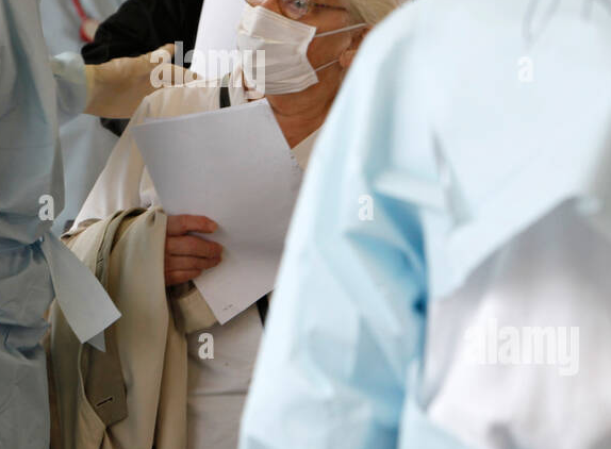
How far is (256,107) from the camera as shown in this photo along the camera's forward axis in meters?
2.15

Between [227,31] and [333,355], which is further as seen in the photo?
[227,31]

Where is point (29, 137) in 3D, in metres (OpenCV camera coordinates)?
(-0.36, -0.11, 2.03)

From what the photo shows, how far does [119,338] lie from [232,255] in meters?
0.20

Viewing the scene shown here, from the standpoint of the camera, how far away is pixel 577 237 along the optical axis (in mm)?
1399

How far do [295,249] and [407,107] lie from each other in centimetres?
17

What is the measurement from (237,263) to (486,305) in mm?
861

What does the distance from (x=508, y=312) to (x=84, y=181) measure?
2.20 metres

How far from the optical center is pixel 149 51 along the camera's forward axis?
9.04 ft

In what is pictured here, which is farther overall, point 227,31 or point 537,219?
point 227,31

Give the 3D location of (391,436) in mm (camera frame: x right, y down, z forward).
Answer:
(82, 205, 1533)

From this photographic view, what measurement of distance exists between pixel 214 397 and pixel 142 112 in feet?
1.50

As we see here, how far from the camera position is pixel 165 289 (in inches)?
87.0

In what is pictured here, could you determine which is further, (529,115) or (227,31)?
(227,31)

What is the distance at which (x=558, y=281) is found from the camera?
4.60 ft

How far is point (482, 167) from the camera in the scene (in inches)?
54.2

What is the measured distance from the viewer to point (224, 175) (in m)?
2.21

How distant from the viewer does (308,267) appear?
1457 millimetres

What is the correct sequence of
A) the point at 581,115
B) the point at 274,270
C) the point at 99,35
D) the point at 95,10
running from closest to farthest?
the point at 581,115 → the point at 274,270 → the point at 99,35 → the point at 95,10

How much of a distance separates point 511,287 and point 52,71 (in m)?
0.93

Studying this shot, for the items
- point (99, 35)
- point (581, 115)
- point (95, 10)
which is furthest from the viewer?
point (95, 10)

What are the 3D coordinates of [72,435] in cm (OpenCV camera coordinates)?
(-34, 30, 225)

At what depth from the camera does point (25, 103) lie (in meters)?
2.02
